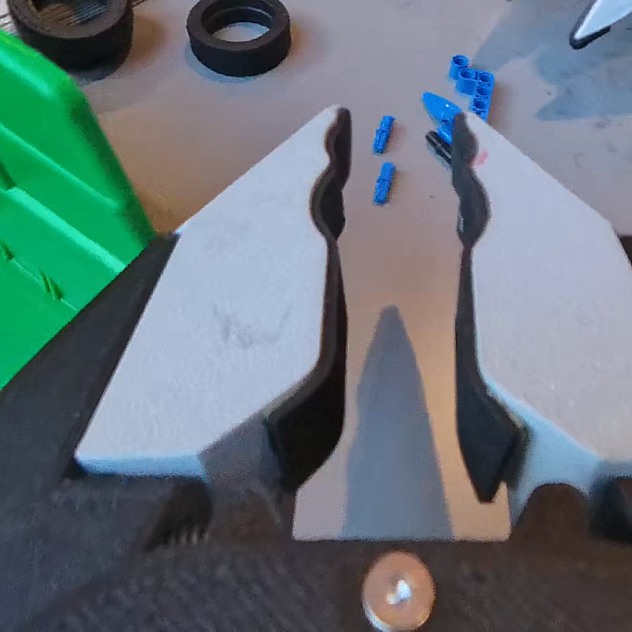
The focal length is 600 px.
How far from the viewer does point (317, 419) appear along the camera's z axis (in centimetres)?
7.8

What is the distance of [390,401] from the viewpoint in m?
0.183

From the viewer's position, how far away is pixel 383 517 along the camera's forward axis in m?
0.171

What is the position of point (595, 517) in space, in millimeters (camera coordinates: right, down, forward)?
(31, 21, 68)

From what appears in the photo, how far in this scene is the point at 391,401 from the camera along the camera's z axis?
7.19 inches

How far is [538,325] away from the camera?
7.8cm

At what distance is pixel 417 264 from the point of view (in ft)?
0.657

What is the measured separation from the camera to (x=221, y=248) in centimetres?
9.4

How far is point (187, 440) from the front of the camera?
0.073m

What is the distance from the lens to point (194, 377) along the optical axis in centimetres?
7.9
